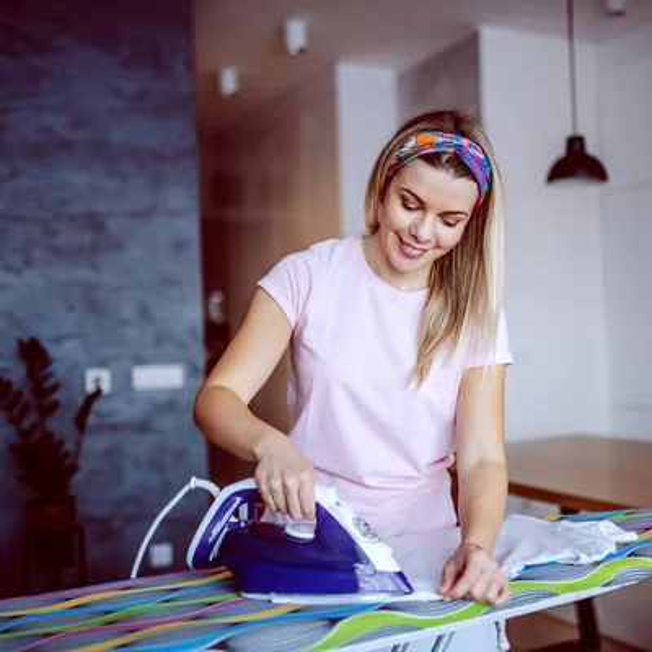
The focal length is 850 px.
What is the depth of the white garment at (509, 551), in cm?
122.9
